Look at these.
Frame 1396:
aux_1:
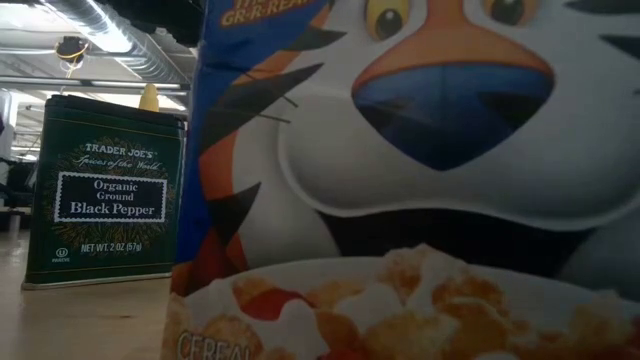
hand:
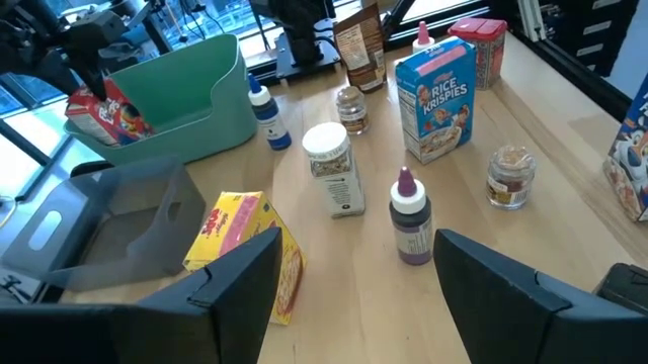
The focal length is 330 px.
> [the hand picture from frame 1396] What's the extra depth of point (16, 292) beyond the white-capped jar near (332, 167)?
Around 0.078 metres, I think.
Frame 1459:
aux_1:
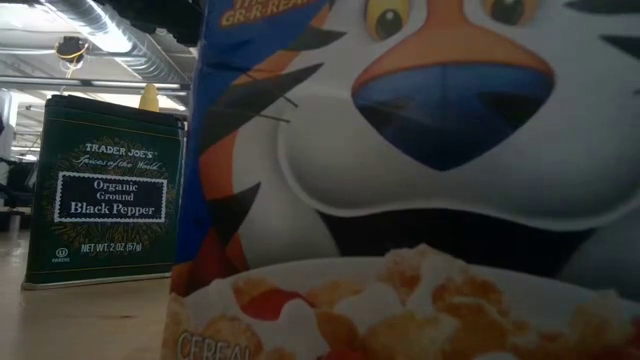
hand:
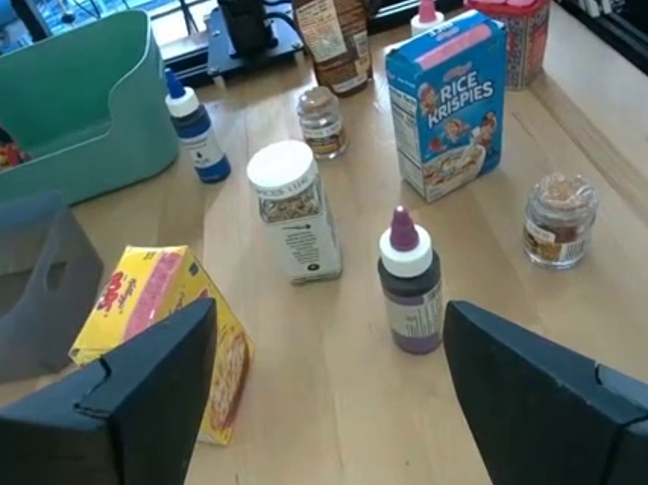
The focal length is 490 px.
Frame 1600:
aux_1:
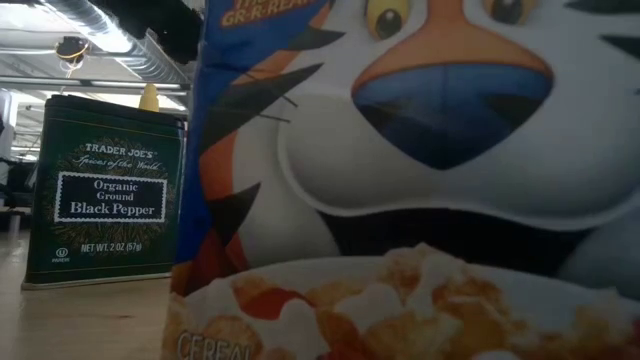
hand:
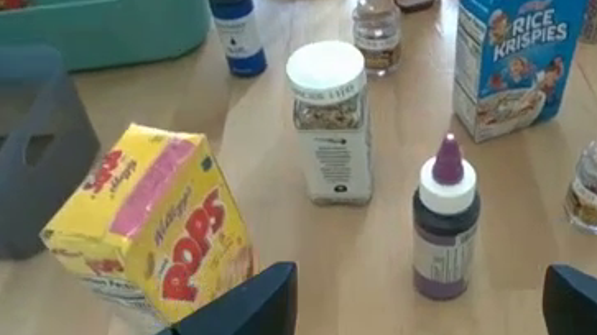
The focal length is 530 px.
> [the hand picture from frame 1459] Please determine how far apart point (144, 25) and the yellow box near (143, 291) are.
Roughly 0.432 metres in a straight line.
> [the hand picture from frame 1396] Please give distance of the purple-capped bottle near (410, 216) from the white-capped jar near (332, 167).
The distance is about 0.095 metres.
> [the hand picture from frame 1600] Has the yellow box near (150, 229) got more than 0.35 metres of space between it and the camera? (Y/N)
N
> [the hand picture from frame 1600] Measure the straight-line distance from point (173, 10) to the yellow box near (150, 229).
It comes to 0.305 metres.
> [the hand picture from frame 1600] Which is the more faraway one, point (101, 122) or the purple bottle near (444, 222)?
Point (101, 122) is the more distant one.
